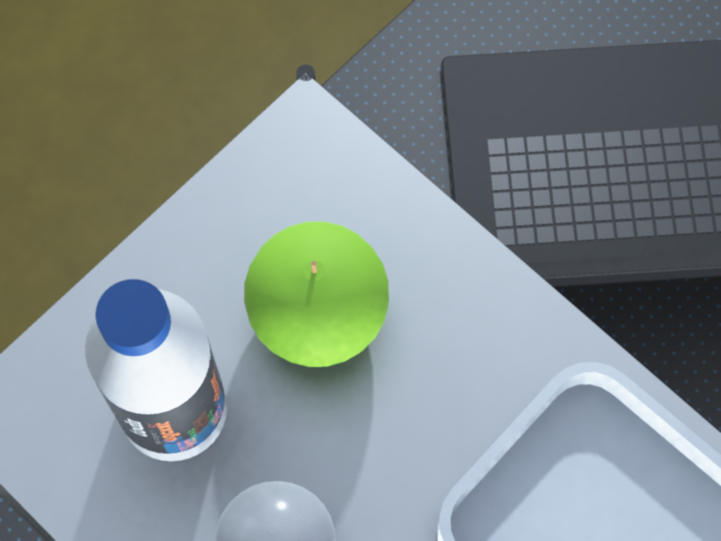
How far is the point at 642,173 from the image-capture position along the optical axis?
5.061ft

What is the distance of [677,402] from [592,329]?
0.183 ft

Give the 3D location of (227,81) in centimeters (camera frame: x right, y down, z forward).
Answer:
(-19.0, -27.0, 228.5)

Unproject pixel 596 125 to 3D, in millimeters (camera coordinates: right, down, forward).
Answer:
(231, -142, 1562)

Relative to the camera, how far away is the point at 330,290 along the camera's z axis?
0.756 meters

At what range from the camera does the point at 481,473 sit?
76.8 cm

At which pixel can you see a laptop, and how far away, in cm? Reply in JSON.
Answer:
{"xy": [592, 158], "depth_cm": 154.8}

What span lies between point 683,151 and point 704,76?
0.280 ft

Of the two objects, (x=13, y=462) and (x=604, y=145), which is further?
(x=604, y=145)

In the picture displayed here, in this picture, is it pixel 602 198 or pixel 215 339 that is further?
pixel 602 198

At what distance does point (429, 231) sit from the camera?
836mm

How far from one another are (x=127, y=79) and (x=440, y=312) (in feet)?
5.061

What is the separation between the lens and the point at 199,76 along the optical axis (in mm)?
2288

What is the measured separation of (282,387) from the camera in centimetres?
80.7

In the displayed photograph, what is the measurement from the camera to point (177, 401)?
2.318 feet

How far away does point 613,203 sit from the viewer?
153.3 cm

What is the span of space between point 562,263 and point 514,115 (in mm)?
181

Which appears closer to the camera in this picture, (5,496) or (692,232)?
(5,496)
